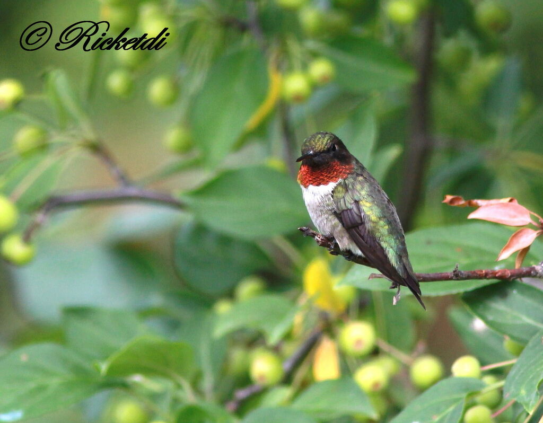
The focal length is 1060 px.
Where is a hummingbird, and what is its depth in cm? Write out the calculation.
Position in the image: (355, 210)
Edge pixels: (306, 138), (425, 308)
Apparent size = √((425 - 306)² + (308 - 138)²) = 208 px
Physical size ≈ 6.7 cm
Distance from the camera = focal length × physical size / apparent size = 1060 × 6.7 / 208 = 34.1 cm
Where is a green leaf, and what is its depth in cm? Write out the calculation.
Position in the image: (445, 257)
Edge pixels: (342, 281), (533, 252)
Apparent size = √((533 - 342)² + (281 - 252)²) = 193 px
Physical size ≈ 7.0 cm
Distance from the camera = focal length × physical size / apparent size = 1060 × 7.0 / 193 = 38.4 cm
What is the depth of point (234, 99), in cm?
50.5
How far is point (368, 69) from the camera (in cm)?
51.0
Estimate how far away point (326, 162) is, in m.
0.340
